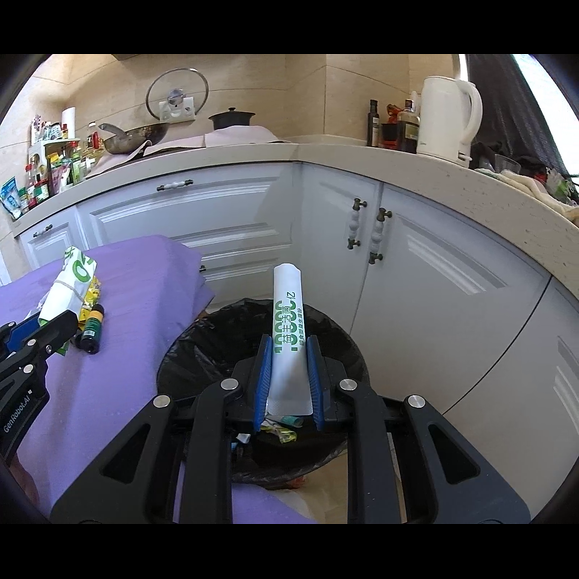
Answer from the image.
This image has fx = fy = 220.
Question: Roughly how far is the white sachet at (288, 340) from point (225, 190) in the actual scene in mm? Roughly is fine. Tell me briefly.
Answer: Around 657 millimeters, point to point.

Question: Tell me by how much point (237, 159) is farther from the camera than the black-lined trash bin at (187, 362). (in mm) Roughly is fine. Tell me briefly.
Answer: Around 292 millimeters deeper.

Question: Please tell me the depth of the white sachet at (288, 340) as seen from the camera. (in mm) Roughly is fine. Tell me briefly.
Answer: 118 millimeters.

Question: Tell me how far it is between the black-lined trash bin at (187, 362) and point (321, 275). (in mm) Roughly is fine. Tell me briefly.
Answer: Just about 506 millimeters.

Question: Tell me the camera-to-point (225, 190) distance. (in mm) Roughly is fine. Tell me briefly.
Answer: About 644 millimeters.

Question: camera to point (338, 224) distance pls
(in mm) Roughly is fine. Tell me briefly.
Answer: Somewhere near 557 millimeters.

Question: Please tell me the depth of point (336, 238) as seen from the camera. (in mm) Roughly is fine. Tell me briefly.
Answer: 582 millimeters.

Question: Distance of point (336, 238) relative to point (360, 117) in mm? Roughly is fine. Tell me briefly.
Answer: Best guess: 567 millimeters.

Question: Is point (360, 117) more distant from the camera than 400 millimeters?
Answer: yes

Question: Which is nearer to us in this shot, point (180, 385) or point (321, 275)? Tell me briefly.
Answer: It looks like point (180, 385) is nearer.

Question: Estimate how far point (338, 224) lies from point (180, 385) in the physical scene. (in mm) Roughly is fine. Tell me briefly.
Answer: I'd say 505 millimeters.

